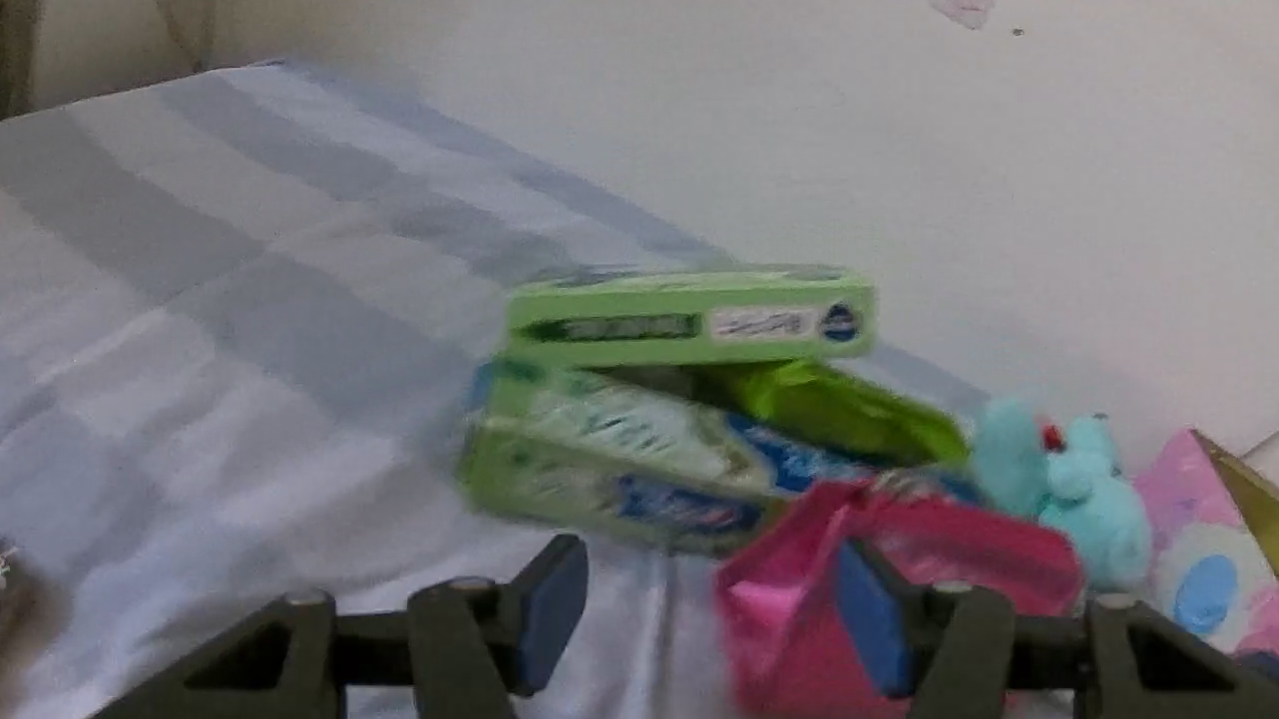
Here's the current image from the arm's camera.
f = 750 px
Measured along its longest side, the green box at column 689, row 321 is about 12 cm.
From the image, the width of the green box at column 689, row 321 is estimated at 3 cm.
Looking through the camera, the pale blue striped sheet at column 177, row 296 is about 23 cm away.
